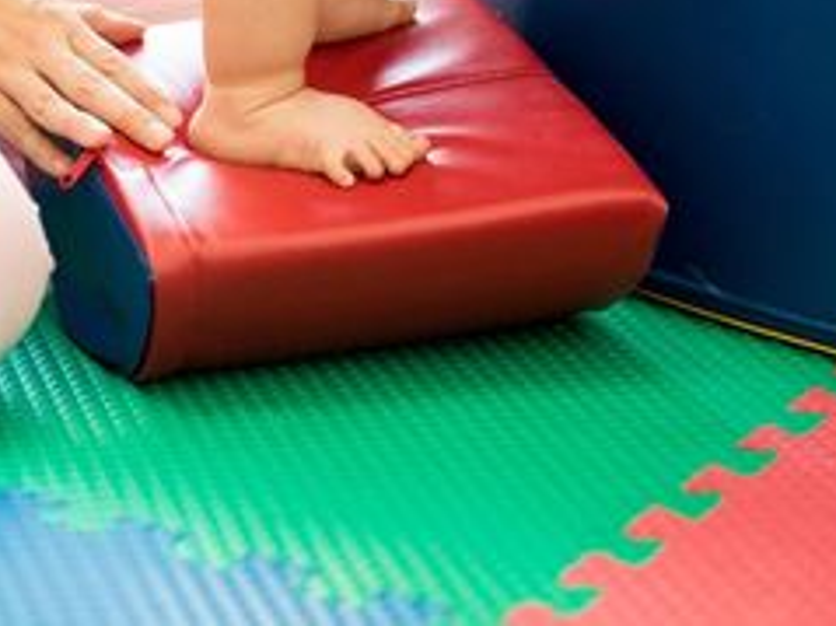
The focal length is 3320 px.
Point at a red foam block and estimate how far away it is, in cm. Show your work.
Position in the image: (358, 243)
Edge pixels: (57, 271), (624, 159)
Apparent size = √((624 − 57)² + (271 − 159)²) = 578 px
True size ≈ 28.0 cm
Depth = focal length × true size / apparent size = 3320 × 28.0 / 578 = 160.8 cm
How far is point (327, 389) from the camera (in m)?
1.629
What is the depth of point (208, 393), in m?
1.622
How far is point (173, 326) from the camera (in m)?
1.571
